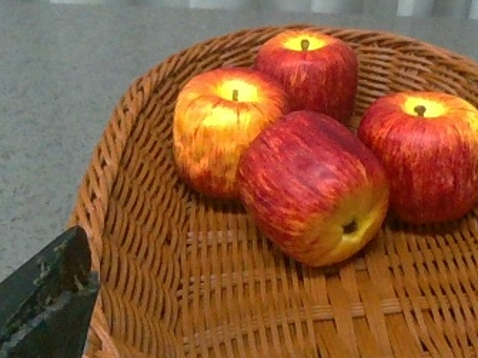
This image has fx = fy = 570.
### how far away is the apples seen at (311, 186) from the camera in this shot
The apples seen at (311, 186) sits about 25.4 cm away.

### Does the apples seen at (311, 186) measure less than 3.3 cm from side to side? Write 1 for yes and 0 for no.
0

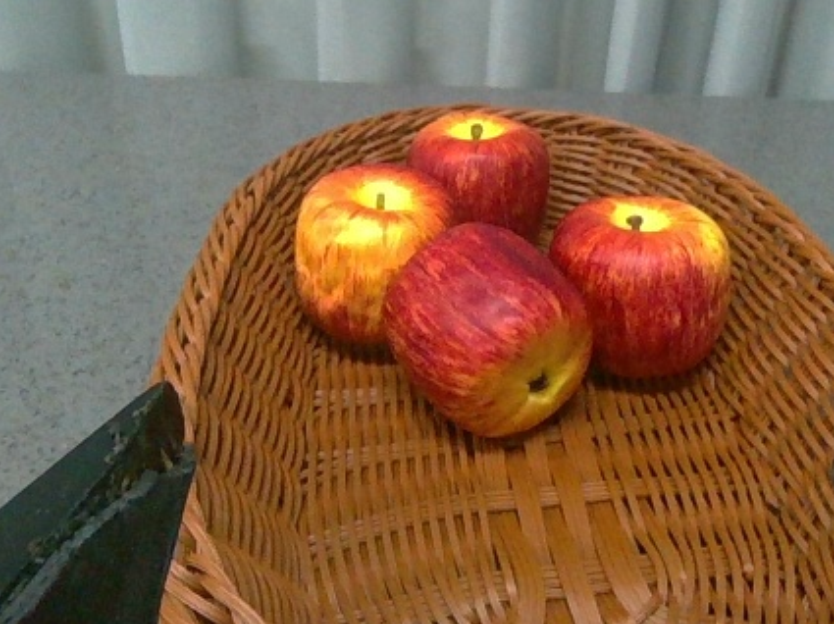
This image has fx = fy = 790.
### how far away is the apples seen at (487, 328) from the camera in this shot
The apples seen at (487, 328) sits about 25.3 cm away.

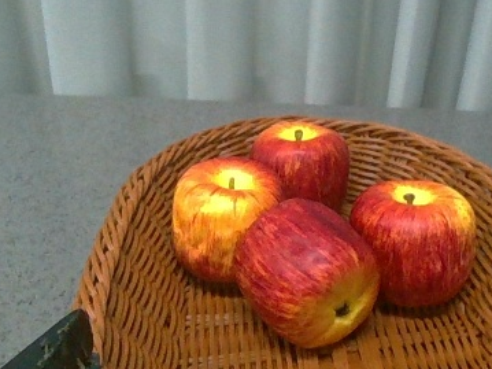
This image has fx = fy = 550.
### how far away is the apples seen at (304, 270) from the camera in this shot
The apples seen at (304, 270) sits about 25.4 cm away.

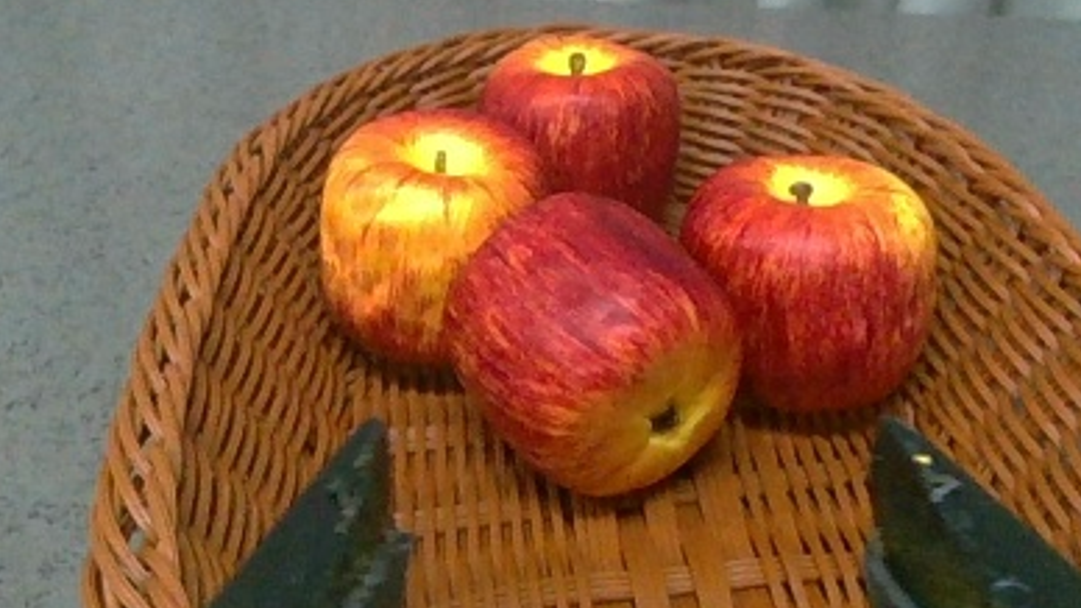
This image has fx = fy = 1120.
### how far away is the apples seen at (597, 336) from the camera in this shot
The apples seen at (597, 336) sits about 25.5 cm away.

